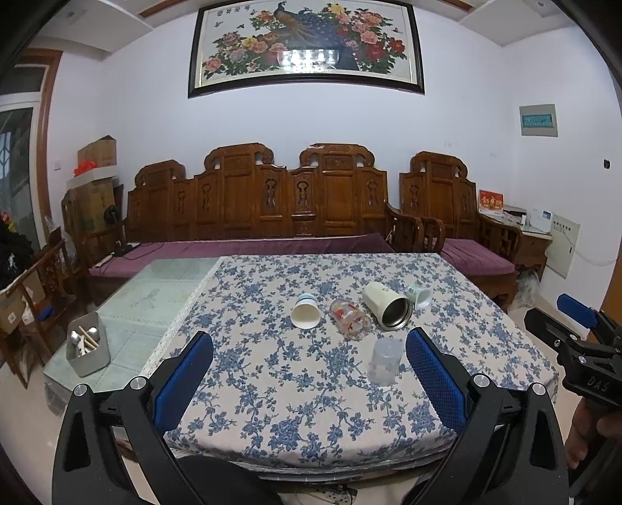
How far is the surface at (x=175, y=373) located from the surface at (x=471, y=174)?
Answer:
About 2.2 metres
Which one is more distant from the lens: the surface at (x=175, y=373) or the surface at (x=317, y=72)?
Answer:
The surface at (x=317, y=72)
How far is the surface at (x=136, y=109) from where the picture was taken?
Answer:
About 1.3 metres
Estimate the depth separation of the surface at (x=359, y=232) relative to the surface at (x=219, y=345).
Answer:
About 1.1 metres
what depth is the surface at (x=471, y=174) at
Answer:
About 1.5 metres
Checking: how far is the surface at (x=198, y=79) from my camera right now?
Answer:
About 1.3 metres
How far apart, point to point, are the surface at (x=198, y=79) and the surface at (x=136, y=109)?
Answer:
About 0.7 metres
